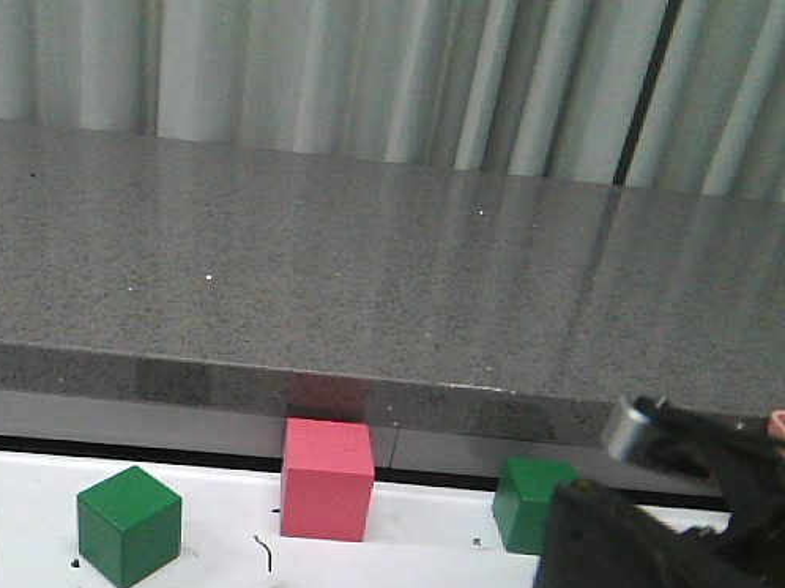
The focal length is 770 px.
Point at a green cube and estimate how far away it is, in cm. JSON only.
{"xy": [128, 513], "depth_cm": 47.7}
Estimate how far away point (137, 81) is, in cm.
110.9
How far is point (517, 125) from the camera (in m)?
1.124
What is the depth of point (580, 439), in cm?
58.2
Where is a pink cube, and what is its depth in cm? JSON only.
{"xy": [328, 476], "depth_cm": 51.6}
